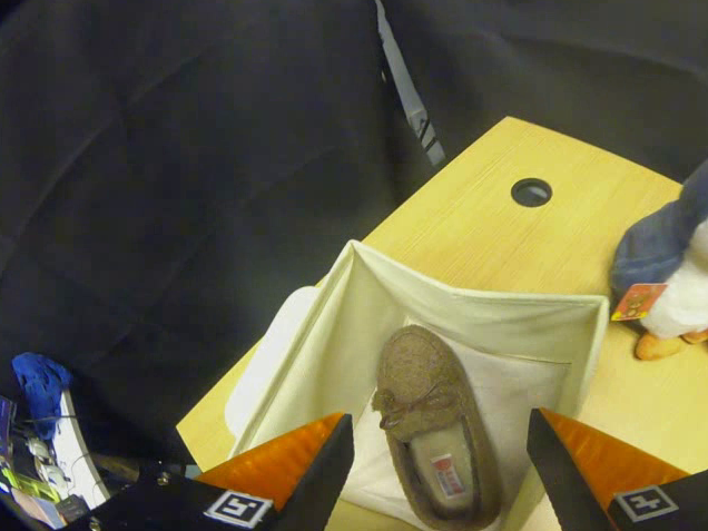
<question>How far away from the viewer does the spot at <560, 119> sit (cm)?</question>
<answer>50.0 cm</answer>
<question>What is the distance between the camera and the spot at <136, 295> (cm)?</question>
<answer>66.7 cm</answer>
<question>The spot at <390, 248> vs the spot at <273, 170>, which is nearer the lens?</question>
<answer>The spot at <390, 248></answer>
<question>Tell me how far it is between the spot at <136, 295> and the spot at <294, 84>. (in cm)</question>
<answer>56.1 cm</answer>
<question>Guess how far the spot at <563, 111> is from the lens. (in cm)</question>
<answer>48.2 cm</answer>
